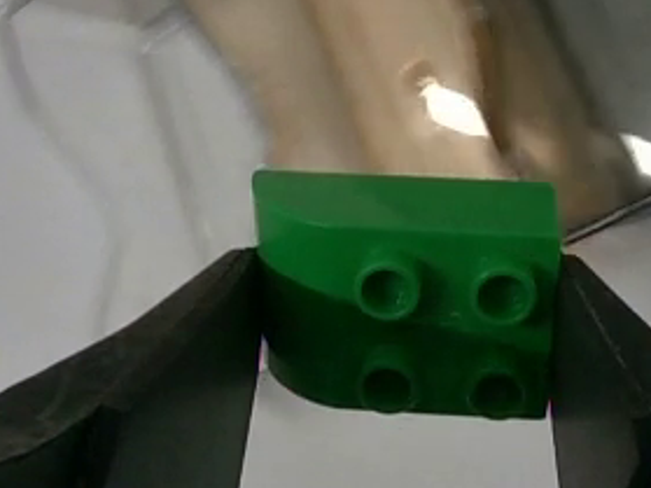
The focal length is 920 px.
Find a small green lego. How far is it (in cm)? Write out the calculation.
Position in the image: (404, 286)
Endpoints: (400, 410), (409, 177)
Apparent size = √((409 − 400)² + (410 − 177)²) = 233 px
True size ≈ 3.5 cm
Distance = focal length × true size / apparent size = 920 × 3.5 / 233 = 13.8 cm
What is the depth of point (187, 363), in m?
0.100
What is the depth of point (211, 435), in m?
0.109
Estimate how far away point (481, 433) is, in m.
0.304
